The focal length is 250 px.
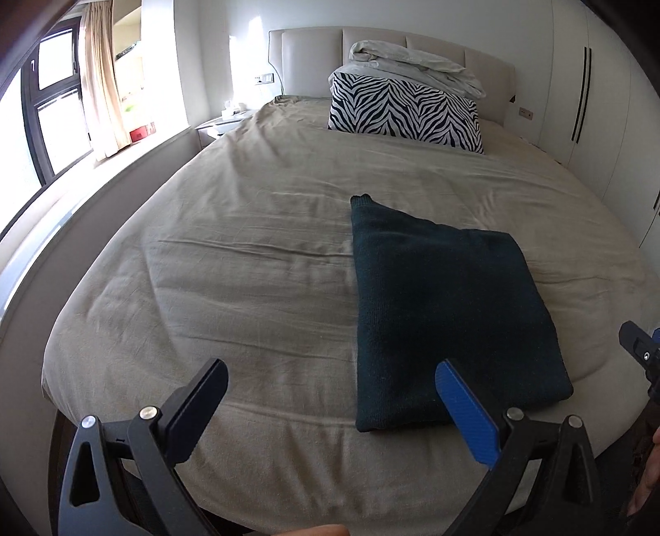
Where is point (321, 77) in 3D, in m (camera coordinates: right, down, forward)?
(-0.069, -1.474, 1.360)

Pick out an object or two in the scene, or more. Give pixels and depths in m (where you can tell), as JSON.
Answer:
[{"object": "dark teal garment", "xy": [444, 305], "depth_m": 0.204}, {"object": "window sill", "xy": [82, 172]}, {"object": "beige bed", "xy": [248, 264], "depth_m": 0.304}, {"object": "zebra-striped pillow", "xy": [407, 109], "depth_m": 0.727}]

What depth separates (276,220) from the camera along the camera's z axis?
366mm

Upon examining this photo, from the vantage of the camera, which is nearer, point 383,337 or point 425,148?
point 383,337

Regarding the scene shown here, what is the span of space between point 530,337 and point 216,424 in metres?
0.294

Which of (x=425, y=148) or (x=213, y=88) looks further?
(x=213, y=88)

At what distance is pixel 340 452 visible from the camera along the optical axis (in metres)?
0.166

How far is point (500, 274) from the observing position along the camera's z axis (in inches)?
9.22

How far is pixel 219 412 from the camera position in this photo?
182 mm

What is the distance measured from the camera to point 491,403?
0.065m

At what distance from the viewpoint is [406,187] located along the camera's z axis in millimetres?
448

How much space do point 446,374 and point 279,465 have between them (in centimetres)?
15.2

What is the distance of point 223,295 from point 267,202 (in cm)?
19.6

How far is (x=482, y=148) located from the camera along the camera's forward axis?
2.438ft

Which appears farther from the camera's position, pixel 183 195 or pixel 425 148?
pixel 425 148

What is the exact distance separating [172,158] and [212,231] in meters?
1.520

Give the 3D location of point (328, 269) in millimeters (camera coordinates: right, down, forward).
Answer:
(-4, -17, 303)

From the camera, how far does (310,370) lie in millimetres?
220
